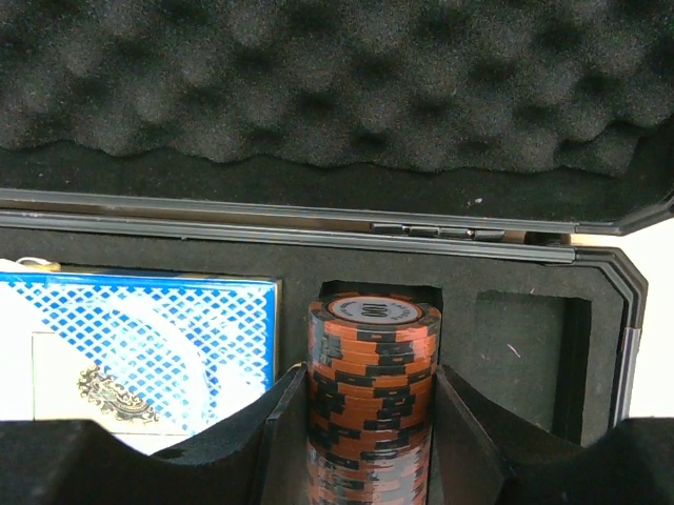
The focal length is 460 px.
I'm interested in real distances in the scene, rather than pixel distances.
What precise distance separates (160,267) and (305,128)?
2.58 inches

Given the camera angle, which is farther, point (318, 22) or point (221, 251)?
point (221, 251)

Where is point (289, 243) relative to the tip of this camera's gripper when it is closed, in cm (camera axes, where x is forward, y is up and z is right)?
(0.5, 4.1, -2.6)

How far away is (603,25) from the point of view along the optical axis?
0.364ft

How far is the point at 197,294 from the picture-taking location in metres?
0.146

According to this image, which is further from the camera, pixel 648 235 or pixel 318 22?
pixel 648 235

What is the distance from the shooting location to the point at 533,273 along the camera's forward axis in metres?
0.147

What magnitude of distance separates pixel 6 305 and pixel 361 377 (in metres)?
0.115

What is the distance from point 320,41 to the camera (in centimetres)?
12.3

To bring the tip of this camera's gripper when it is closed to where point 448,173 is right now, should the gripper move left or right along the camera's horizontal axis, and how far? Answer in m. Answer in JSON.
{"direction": "right", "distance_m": 0.026}

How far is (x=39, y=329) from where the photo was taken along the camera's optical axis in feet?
0.490

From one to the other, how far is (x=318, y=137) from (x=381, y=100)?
24mm

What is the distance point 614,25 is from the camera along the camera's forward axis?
11.0 centimetres

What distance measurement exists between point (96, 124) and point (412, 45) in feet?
0.328

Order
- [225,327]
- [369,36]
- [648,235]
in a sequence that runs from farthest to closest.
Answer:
[648,235]
[225,327]
[369,36]

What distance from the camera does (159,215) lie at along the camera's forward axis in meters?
0.153

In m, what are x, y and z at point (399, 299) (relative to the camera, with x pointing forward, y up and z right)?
(0.148, -0.015, 0.021)

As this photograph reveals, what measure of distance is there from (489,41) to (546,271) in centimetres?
7.5

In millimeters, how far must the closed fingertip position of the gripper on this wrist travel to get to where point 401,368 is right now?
26

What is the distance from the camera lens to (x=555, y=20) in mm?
113

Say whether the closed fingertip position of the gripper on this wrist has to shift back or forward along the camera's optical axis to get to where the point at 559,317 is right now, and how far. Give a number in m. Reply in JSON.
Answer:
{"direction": "forward", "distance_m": 0.022}

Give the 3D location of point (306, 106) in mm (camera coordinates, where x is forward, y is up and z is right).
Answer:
(139, 44, -9)

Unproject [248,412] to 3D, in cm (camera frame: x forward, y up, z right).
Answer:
(9.6, -3.3, -1.8)

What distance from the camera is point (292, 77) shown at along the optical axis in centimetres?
13.0

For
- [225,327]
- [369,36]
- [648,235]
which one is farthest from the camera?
[648,235]

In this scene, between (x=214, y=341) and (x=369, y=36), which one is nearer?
(x=369, y=36)

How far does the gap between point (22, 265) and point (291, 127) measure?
9.7cm
